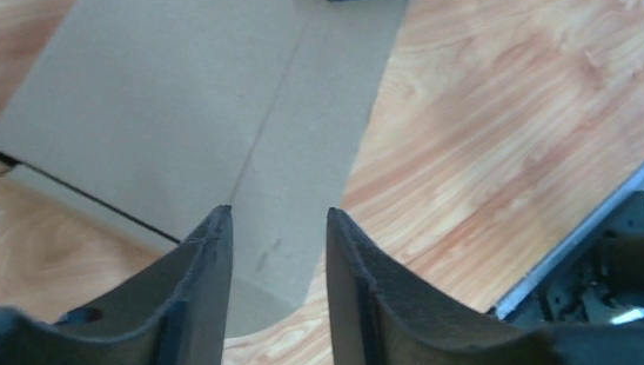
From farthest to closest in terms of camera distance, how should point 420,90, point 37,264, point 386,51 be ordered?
point 420,90 > point 386,51 > point 37,264

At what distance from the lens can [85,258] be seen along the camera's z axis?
0.729 ft

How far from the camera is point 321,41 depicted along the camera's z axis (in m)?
0.238

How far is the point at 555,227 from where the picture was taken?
0.443m

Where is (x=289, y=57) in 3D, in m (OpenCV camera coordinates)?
(-0.015, -0.057, 0.227)

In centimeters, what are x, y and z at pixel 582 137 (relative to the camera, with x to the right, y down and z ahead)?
(23.6, -4.2, 47.8)

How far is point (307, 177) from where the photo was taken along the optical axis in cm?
22.7

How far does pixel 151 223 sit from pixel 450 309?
5.24 inches

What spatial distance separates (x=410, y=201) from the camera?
344 mm

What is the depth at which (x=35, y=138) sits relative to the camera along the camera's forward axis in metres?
0.165

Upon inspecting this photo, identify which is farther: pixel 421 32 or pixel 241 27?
pixel 421 32

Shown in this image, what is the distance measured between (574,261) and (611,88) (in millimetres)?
193

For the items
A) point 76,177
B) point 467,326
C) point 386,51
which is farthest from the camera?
point 386,51

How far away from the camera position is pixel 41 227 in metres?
0.212

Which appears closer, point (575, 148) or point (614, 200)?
point (575, 148)

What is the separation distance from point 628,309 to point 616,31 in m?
0.274

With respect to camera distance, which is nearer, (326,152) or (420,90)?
(326,152)

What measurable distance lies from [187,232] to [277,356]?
0.384ft

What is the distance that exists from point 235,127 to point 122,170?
4.9cm

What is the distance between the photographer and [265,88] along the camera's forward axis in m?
0.218

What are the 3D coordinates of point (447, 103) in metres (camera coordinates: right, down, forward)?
(0.089, -0.058, 0.371)

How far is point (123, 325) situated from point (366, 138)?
0.268 m

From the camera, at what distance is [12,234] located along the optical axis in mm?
205
